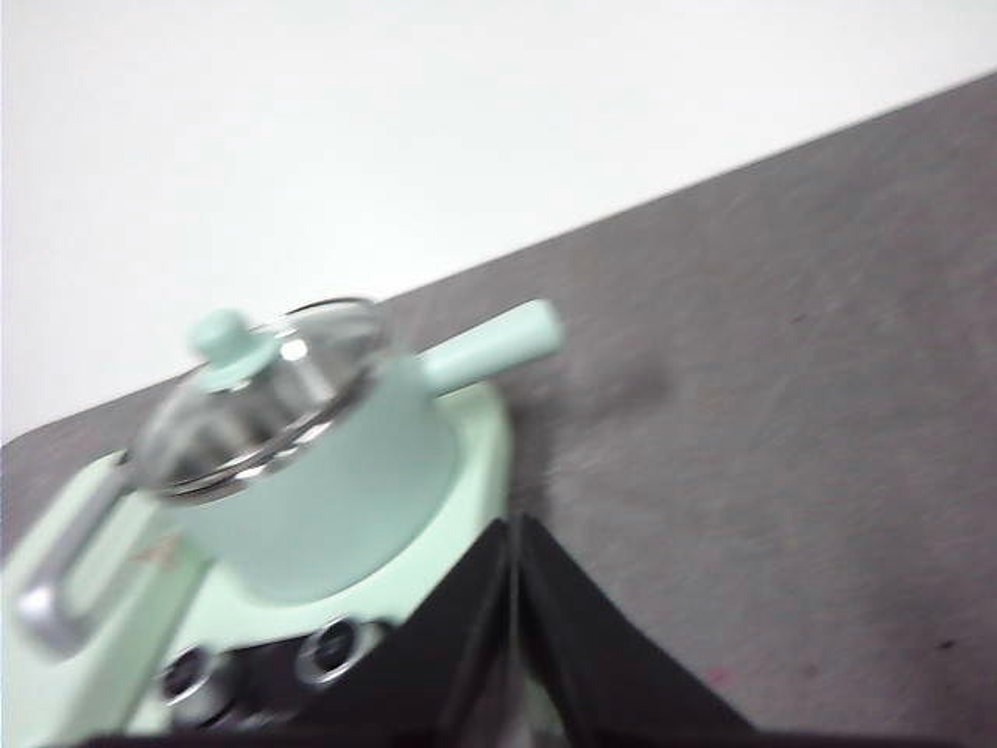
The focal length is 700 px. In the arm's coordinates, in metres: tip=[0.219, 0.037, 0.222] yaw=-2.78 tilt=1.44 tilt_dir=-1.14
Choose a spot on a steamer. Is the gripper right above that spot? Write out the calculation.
Steamer: pixel (335, 490)
Going straight down, the gripper lands: below the picture
Offset right in the picture ≈ -0.133 m
Offset up in the picture ≈ 0.170 m
Picture right, in the arm's axes = (cos(yaw), sin(yaw)) = (cos(-2.78), sin(-2.78)) = (-0.935, -0.354)
Picture up, in the arm's axes = (-sin(yaw), cos(yaw)) = (0.354, -0.935)
Move = offset right · picture right + offset up · picture up = -0.133 · (-0.935, -0.354) + 0.170 · (0.354, -0.935) = (0.185, -0.112) m
Target = tip + move = (0.219, 0.037) + (0.185, -0.112) = (0.404, -0.075) m
Length of the move = √(0.185² + (-0.112)²) = 0.216 m
Lined up (within 0.02 m)? 0.216 ≥ 0.02, so no
